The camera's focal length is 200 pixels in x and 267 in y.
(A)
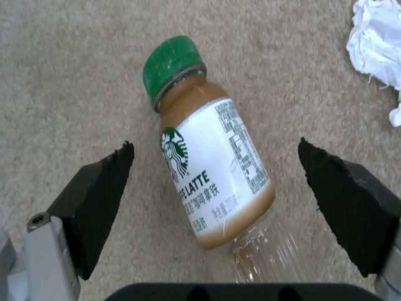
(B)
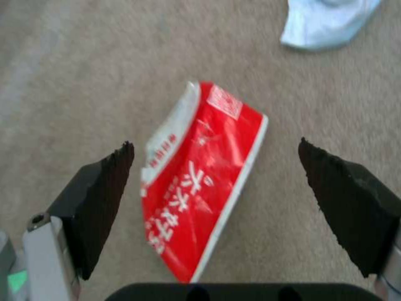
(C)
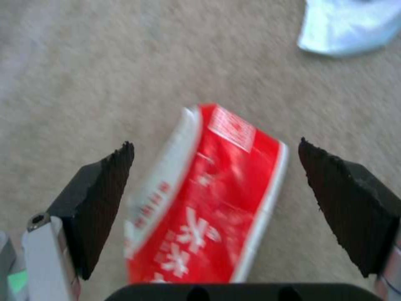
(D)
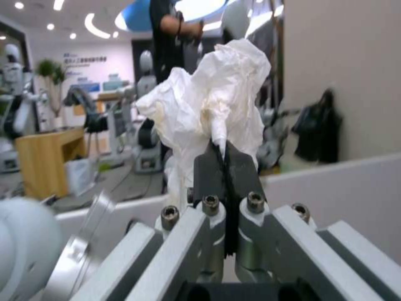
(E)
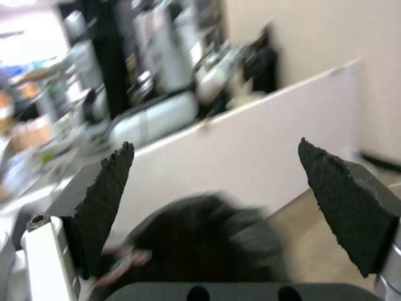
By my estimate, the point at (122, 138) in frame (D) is 2.996 m from the camera.
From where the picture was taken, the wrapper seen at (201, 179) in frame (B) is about 0.210 m away.
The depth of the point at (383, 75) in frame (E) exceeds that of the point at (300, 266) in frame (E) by 0.169 m.
